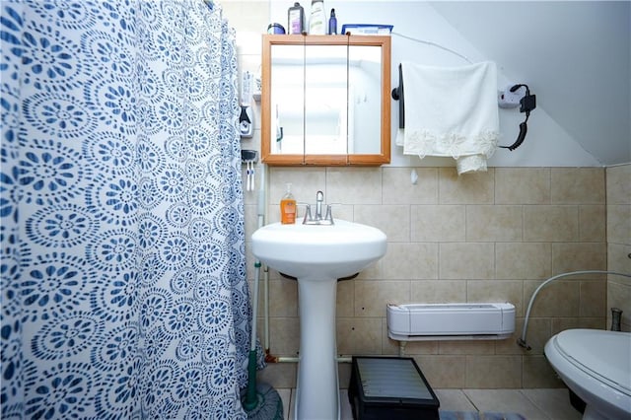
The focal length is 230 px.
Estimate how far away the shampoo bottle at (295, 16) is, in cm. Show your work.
Endpoints: (296, 2), (296, 34)
True size ≈ 14.8 cm
Size in the image = 34 − 2 = 32 px
Depth = focal length × true size ÷ size in the image = 230 × 14.8 ÷ 32 = 106.4 cm
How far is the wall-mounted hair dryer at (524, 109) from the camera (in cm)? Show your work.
Endpoints: (524, 83), (511, 151)
True size ≈ 32.5 cm
Size in the image = √((524 − 511)² + (151 − 83)²) = 69 px
Depth = focal length × true size ÷ size in the image = 230 × 32.5 ÷ 69 = 108.3 cm
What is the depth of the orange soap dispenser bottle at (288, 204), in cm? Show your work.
Endpoints: (288, 183), (288, 224)
True size ≈ 18.2 cm
Size in the image = 224 − 183 = 41 px
Depth = focal length × true size ÷ size in the image = 230 × 18.2 ÷ 41 = 102.1 cm
